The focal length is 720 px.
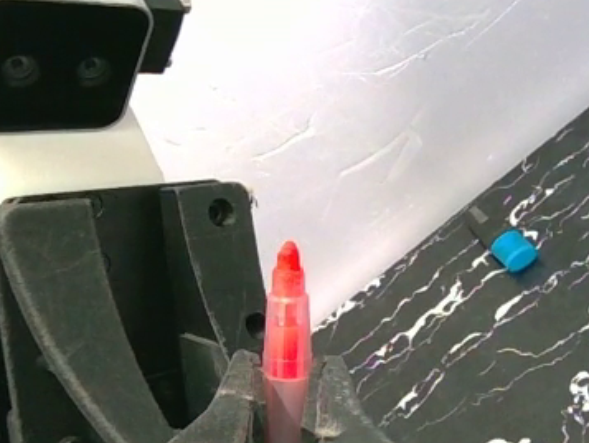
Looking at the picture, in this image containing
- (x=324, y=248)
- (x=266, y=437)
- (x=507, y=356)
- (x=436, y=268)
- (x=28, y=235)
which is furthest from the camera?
(x=324, y=248)

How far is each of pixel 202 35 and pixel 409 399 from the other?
12.90 inches

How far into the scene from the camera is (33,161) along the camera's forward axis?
18.7 cm

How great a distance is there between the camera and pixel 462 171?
0.676m

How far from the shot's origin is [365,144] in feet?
2.133

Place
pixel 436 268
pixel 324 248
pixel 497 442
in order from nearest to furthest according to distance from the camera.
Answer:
pixel 497 442, pixel 436 268, pixel 324 248

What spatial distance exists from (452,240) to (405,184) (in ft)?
0.247

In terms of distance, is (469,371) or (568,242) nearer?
(469,371)

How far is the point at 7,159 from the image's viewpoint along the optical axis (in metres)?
0.184

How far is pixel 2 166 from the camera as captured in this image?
183 mm

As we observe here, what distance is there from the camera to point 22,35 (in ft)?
0.552

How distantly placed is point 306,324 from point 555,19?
611mm

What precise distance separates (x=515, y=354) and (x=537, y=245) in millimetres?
109

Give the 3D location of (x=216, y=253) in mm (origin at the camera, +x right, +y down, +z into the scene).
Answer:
(-20, 9, 187)

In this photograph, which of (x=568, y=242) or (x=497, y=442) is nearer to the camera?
(x=497, y=442)

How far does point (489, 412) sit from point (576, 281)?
0.117 metres

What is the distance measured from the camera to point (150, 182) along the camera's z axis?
0.203 m

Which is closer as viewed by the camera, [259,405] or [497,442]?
[259,405]

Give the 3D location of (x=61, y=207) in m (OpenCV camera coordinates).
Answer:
(-0.054, -0.003, 0.171)

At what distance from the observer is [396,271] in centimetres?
64.8

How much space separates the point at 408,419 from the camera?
50.0 centimetres

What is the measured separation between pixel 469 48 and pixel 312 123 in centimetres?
15.7

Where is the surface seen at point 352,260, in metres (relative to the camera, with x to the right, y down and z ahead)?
(0.056, 0.038, 0.678)
